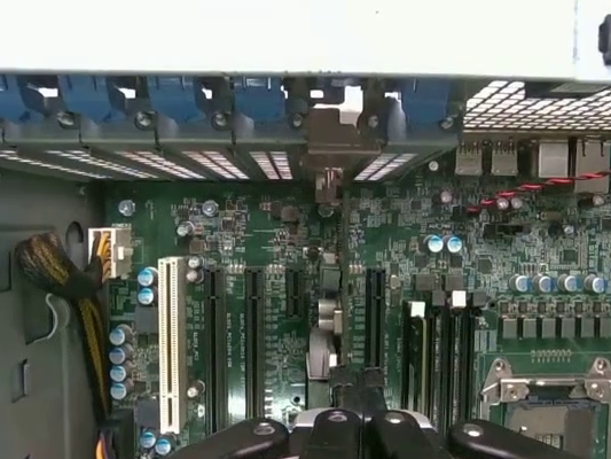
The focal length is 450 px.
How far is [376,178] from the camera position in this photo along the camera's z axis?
8.23 inches

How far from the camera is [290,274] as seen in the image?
8.73 inches

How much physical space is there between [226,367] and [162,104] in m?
0.156

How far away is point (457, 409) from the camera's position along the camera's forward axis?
230mm

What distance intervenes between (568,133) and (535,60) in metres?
0.137

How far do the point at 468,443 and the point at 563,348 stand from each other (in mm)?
172

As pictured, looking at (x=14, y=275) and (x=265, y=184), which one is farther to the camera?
(x=265, y=184)

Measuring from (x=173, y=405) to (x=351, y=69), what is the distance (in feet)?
0.632

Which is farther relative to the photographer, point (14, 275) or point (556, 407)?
point (556, 407)

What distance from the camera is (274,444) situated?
0.306 ft

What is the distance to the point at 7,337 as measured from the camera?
167 millimetres

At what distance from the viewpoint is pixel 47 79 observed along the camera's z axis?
11.4 centimetres

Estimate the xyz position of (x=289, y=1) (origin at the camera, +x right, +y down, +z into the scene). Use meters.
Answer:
(-0.003, -0.040, 0.081)

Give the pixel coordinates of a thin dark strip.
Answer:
(329,309)

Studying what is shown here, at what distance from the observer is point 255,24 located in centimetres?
8.1

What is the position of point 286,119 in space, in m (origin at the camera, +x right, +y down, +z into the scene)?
(-0.005, -0.029, 0.123)

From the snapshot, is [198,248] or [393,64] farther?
[198,248]

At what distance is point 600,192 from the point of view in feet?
0.667

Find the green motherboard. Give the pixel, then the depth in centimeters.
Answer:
[283, 251], 23.1 centimeters
